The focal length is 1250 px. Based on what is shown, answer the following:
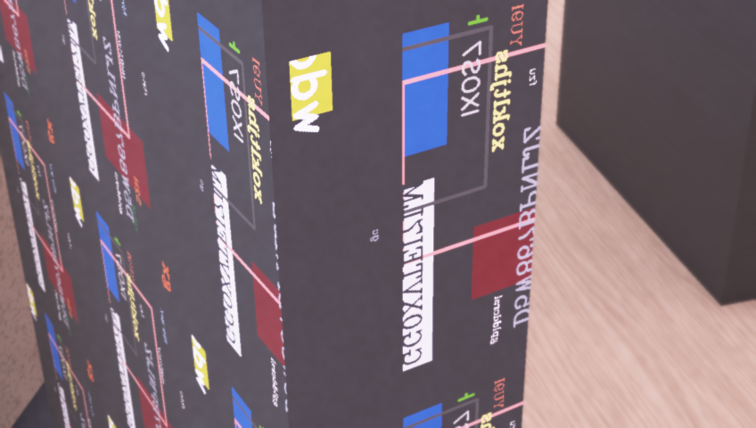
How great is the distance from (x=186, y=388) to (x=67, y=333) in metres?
0.116

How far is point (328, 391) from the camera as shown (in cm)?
22.4

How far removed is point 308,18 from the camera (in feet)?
0.612

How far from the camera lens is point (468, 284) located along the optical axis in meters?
0.230

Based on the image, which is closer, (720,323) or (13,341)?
(13,341)

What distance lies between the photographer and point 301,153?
197 millimetres

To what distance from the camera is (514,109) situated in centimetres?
21.6

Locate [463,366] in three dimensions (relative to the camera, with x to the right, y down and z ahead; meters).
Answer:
(0.016, 0.029, 0.239)

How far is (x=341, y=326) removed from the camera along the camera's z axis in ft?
0.716

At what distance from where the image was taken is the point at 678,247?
2260 mm

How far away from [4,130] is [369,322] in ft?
0.644

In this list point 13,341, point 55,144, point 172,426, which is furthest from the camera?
point 13,341

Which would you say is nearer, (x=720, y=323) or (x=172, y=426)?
(x=172, y=426)

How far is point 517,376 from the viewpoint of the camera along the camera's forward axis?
249 mm

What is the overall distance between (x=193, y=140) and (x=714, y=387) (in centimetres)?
185.0

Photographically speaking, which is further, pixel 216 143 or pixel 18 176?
pixel 18 176

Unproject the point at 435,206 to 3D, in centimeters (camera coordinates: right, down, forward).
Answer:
(1.0, -0.1, 21.7)

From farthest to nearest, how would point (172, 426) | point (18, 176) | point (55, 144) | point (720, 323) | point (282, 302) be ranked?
point (720, 323), point (18, 176), point (55, 144), point (172, 426), point (282, 302)

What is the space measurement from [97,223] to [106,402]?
0.072m

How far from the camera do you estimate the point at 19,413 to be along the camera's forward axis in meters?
0.480

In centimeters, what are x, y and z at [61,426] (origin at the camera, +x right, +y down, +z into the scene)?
(-11.0, 7.4, 43.4)

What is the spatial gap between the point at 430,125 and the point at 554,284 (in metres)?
2.032
